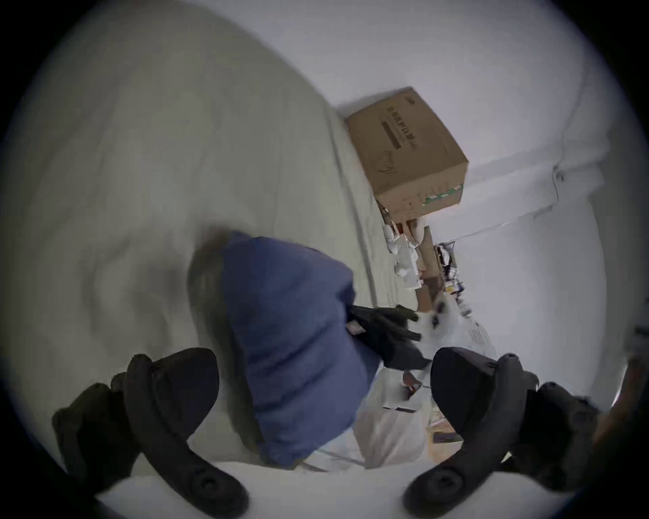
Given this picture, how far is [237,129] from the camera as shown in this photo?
0.590ft

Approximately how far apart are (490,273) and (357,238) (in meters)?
3.08

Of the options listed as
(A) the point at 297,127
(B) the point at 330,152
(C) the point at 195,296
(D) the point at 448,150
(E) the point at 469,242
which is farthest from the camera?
(E) the point at 469,242

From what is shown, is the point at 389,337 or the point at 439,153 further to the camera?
the point at 439,153

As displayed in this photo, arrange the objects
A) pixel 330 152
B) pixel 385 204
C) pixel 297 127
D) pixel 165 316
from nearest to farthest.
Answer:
pixel 165 316, pixel 297 127, pixel 330 152, pixel 385 204

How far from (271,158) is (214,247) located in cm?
15.5

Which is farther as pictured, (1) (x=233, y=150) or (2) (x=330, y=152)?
(2) (x=330, y=152)

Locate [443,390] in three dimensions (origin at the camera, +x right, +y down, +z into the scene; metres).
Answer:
(0.054, 0.059, 0.063)

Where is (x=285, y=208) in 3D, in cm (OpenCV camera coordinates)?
(-4.8, -6.4, 22.6)

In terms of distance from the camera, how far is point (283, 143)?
260 millimetres

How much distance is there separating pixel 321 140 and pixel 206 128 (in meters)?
0.34

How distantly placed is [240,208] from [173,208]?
66 mm

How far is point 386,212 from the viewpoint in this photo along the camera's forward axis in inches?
39.92

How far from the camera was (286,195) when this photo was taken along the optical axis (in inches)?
9.20

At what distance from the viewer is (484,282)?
7.507ft

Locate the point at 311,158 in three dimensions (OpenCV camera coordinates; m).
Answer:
(-0.026, -0.193, 0.332)

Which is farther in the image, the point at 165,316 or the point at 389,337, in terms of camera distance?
the point at 389,337

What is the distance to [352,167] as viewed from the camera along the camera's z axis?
2.023ft

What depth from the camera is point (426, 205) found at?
1021 millimetres

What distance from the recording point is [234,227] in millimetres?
156

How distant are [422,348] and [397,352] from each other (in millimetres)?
28

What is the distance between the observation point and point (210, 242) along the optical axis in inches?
5.20

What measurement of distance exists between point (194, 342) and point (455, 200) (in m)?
1.34
